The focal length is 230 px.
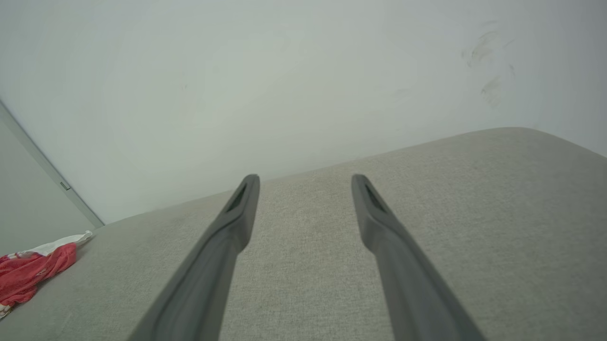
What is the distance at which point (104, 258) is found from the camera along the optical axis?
436 millimetres

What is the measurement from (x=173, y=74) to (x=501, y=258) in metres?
0.759

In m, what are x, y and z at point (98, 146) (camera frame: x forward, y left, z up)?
(0.761, 0.689, 0.074)

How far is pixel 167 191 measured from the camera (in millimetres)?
811

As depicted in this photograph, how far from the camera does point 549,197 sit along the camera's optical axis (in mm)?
245

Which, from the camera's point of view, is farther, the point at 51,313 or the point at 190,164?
the point at 190,164

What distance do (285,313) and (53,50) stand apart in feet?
3.118

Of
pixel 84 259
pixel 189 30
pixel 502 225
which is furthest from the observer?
pixel 189 30

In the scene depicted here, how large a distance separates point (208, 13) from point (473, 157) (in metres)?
0.639

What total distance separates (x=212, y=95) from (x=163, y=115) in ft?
0.576

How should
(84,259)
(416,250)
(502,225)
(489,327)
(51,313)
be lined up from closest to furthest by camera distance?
1. (416,250)
2. (489,327)
3. (502,225)
4. (51,313)
5. (84,259)

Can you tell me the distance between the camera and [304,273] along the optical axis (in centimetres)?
25.9

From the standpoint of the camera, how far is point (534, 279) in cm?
18.2

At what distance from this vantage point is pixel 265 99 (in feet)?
2.047

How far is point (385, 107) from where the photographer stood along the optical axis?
598mm

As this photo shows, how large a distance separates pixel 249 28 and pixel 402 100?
0.420 meters

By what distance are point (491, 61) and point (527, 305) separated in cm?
56.8

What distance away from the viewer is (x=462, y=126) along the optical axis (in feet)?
1.953

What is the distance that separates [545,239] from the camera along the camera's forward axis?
0.206m

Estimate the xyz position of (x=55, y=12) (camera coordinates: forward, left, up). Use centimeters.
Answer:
(57.9, 67.3, 42.7)

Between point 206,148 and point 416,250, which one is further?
point 206,148

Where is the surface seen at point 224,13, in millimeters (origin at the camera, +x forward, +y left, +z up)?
(543, 186, 370)
